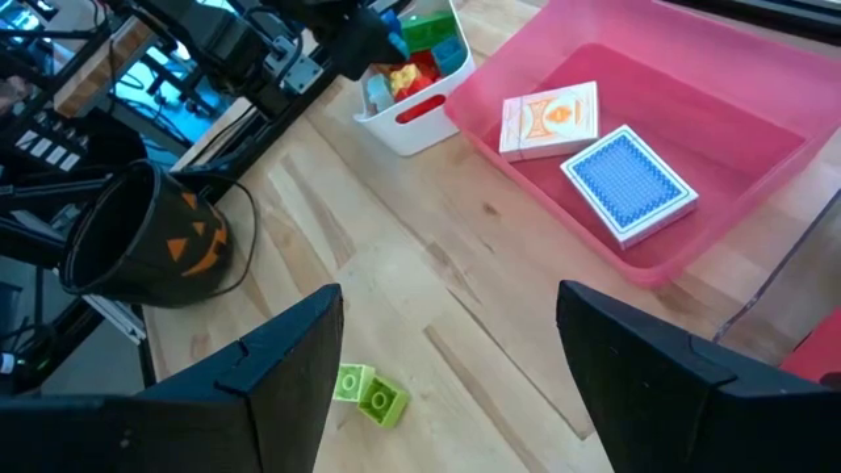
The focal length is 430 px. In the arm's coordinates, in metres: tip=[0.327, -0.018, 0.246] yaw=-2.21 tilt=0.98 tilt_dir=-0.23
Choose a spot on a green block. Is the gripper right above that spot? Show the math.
Green block: pixel (368, 393)
Going straight down, the gripper lands at: (619, 411)
Error right in the image ≈ -0.202 m
Error up in the image ≈ 0.024 m
Image right, in the arm's axes = (cos(yaw), sin(yaw)) = (cos(-2.21), sin(-2.21)) = (-0.597, -0.803)
Image up, in the arm's axes = (-sin(yaw), cos(yaw)) = (0.803, -0.597)
Move = error right * image right + error up * image up = -0.202 * (-0.597, -0.803) + 0.024 * (0.803, -0.597) = (0.140, 0.148) m
Target = tip + move = (0.327, -0.018) + (0.140, 0.148) = (0.467, 0.130) m
Distance to move = sqrt(0.140^2 + 0.148^2) = 0.204 m
Lined up (within 0.02 m)? 0.204 >= 0.02, so no
